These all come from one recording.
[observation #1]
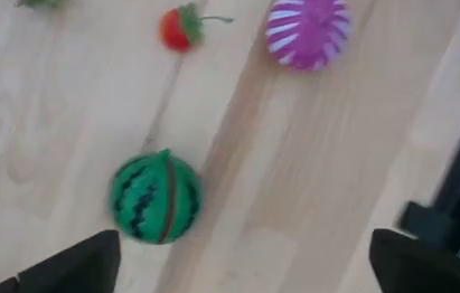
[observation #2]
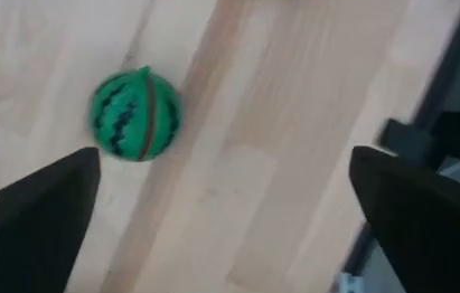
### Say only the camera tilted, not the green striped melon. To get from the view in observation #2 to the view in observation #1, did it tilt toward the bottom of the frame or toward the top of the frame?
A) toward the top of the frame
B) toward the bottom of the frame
A

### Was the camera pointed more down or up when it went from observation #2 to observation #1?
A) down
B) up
B

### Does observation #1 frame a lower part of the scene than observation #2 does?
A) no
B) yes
A

